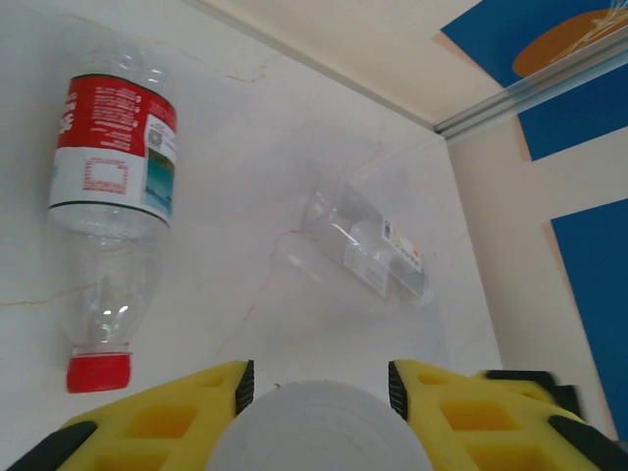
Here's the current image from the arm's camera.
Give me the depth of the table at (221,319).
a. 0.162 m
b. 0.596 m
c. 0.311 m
c
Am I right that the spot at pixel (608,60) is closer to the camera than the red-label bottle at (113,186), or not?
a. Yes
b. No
b
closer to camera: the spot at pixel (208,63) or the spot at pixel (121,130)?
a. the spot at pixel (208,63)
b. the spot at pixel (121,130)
b
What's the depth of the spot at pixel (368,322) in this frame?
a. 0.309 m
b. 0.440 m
b
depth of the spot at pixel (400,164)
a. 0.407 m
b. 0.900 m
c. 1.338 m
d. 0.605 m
d
